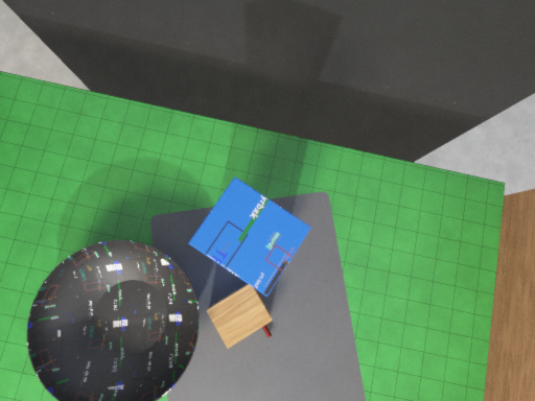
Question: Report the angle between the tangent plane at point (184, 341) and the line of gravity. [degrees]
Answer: ~45°

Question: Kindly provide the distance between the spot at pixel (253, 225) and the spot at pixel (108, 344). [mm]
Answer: ~384 millimetres

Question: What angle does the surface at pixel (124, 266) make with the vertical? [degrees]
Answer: ~55°

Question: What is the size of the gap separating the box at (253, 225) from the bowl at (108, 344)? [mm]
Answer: ~52 millimetres

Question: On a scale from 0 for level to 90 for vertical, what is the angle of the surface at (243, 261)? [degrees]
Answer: ~0°

